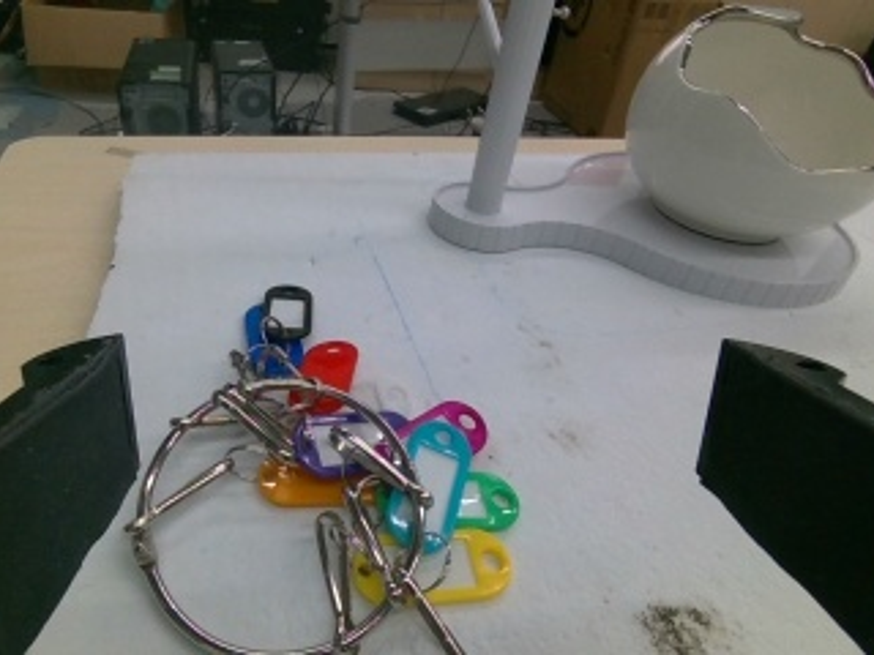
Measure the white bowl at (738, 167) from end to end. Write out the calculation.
Actual size ≈ 12.3 cm
Edges: (661, 55), (853, 209)
Size in the image = √((853 - 661)² + (209 - 55)²) = 246 px
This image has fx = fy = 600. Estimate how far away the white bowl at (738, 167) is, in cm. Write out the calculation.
Depth = focal length × actual size / size in the image = 600 × 12.3 / 246 = 30.0 cm
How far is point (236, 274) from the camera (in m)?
0.29
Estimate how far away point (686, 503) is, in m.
0.21
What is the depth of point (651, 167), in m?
0.33
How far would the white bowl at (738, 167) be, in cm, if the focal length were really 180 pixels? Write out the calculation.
Depth = focal length × actual size / size in the image = 180 × 12.3 / 246 = 9.0 cm
